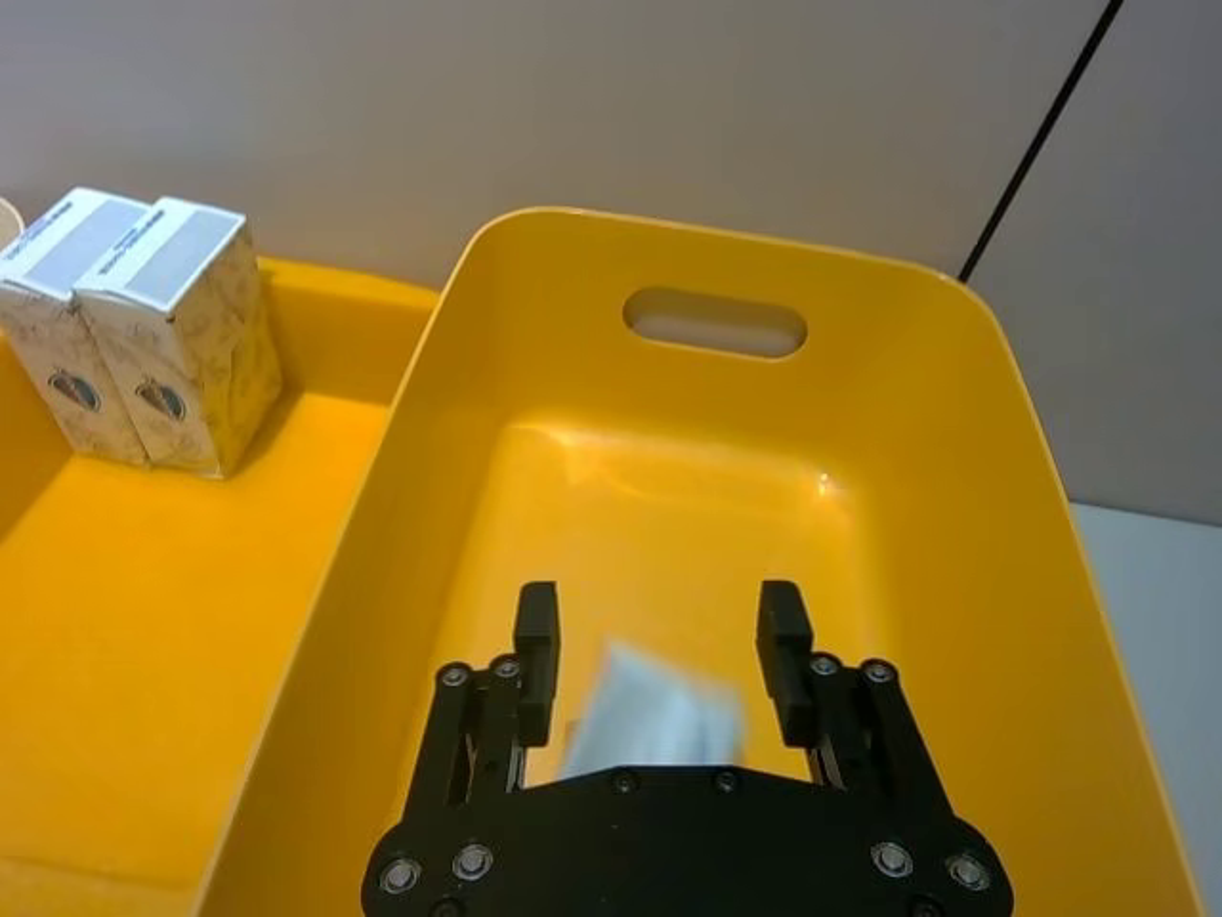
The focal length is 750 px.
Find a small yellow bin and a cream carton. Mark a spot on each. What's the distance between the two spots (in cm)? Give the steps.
Small yellow bin: pixel (159, 587), depth ≈ 30.1 cm
Cream carton: pixel (172, 300), depth ≈ 26.0 cm
Gap in the image plane ≈ 11.1 cm
Depth gap = 30.1 - 26.0 = 4.1 cm
Total distance = √(gap in the image plane² + depth gap²) = √(11.1² + 4.1²) = 11.8 cm
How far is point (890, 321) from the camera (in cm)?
31.4
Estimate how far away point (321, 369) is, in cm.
35.7
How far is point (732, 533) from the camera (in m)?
0.352
